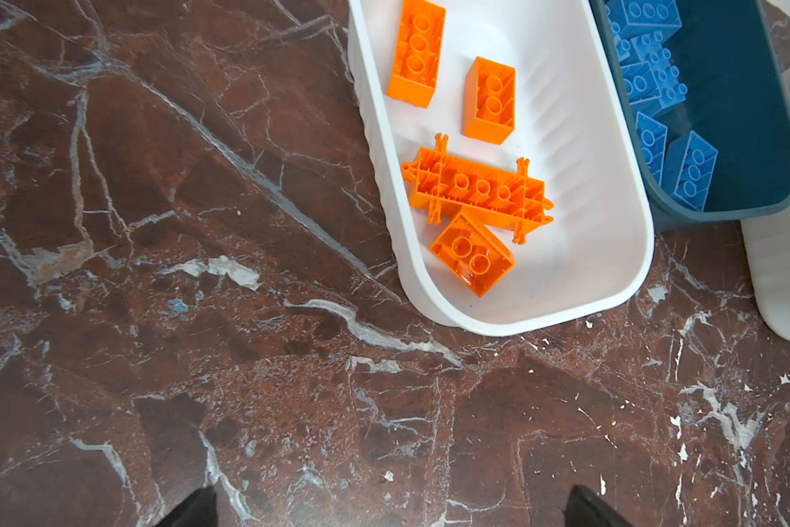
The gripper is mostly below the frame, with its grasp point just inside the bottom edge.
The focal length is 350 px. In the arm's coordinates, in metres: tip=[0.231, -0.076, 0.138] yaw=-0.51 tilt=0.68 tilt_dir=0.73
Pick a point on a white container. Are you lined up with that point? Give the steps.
White container: pixel (584, 260)
Where the gripper would land, going straight down: (333, 434)
Offset right in the picture ≈ 0.179 m
Offset up in the picture ≈ 0.110 m
Picture right, in the arm's axes = (cos(yaw), sin(yaw)) = (cos(-0.51), sin(-0.51)) = (0.873, -0.488)
Picture up, in the arm's axes = (-sin(yaw), cos(yaw)) = (0.488, 0.873)
Move = offset right × picture right + offset up × picture up = 0.179 × (0.873, -0.488) + 0.110 × (0.488, 0.873) = (0.210, 0.009) m
Target = tip + move = (0.231, -0.076) + (0.210, 0.009) = (0.441, -0.067) m
Distance to move = √(0.210² + 0.009²) = 0.210 m
Lined up (within 0.02 m)? 0.210 ≥ 0.02, so no
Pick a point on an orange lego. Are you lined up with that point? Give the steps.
Orange lego: pixel (421, 24)
Where the gripper would land, going straight down: (333, 434)
Offset right in the picture ≈ 0.054 m
Offset up in the picture ≈ 0.264 m
Picture right, in the arm's axes = (cos(yaw), sin(yaw)) = (cos(-0.51), sin(-0.51)) = (0.873, -0.488)
Picture up, in the arm's axes = (-sin(yaw), cos(yaw)) = (0.488, 0.873)
Move = offset right × picture right + offset up × picture up = 0.054 × (0.873, -0.488) + 0.264 × (0.488, 0.873) = (0.176, 0.204) m
Target = tip + move = (0.231, -0.076) + (0.176, 0.204) = (0.407, 0.128) m
Distance to move = √(0.176² + 0.204²) = 0.269 m
Lined up (within 0.02 m)? 0.269 ≥ 0.02, so no
